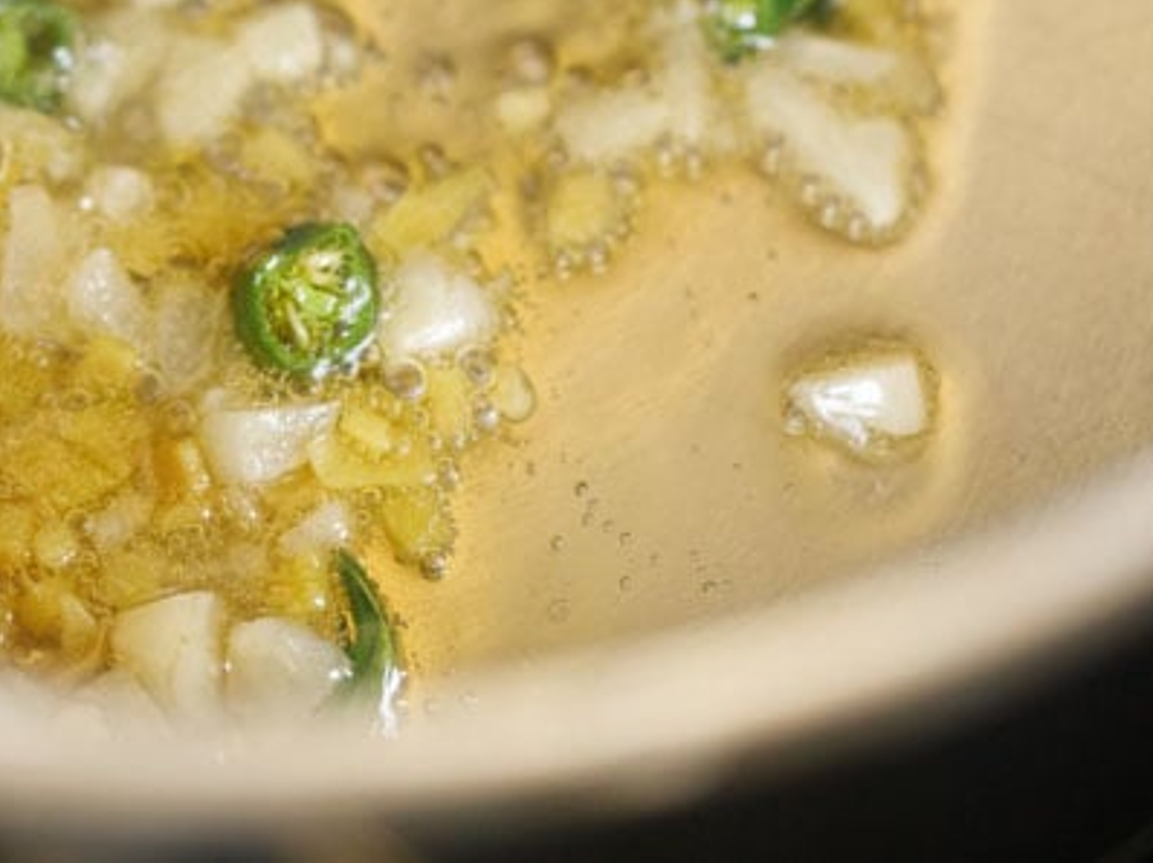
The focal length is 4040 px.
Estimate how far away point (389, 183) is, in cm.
28.1
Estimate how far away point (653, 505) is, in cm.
27.0
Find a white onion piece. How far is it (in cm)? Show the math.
Location: (835, 154)
Edge pixels: (748, 79), (908, 215)
Apparent size = sqrt((908 - 748)^2 + (215 - 79)^2) = 210 px
Real size ≈ 1.5 cm
Distance from the camera = focal length * real size / apparent size = 4040 * 1.5 / 210 = 28.9 cm
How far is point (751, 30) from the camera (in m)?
0.285
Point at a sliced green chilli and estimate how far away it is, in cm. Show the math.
Location: (369, 644)
Edge pixels: (349, 554), (383, 725)
Apparent size = sqrt((383 - 349)^2 + (725 - 554)^2) = 174 px
Real size ≈ 1.1 cm
Distance from the camera = focal length * real size / apparent size = 4040 * 1.1 / 174 = 25.5 cm
